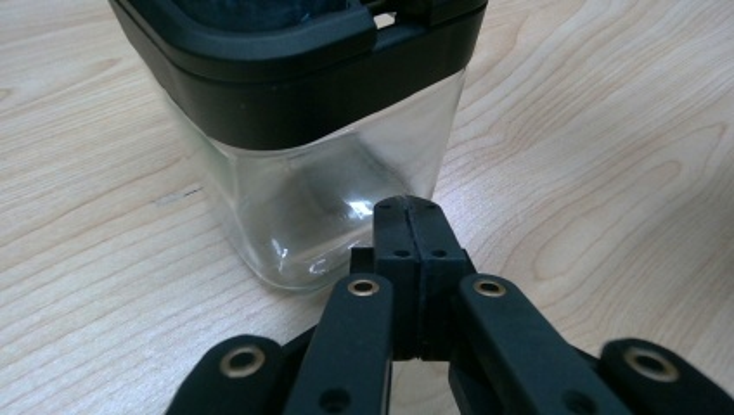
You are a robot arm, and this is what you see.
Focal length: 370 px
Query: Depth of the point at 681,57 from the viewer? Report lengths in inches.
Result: ~9.3 in
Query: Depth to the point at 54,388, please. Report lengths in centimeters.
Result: ~10.5 cm
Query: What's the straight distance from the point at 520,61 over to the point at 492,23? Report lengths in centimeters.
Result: ~4.7 cm
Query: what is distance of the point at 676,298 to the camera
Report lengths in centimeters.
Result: ~13.3 cm
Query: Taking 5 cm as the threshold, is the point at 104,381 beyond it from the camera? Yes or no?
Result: yes
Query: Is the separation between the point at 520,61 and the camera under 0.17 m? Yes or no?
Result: no
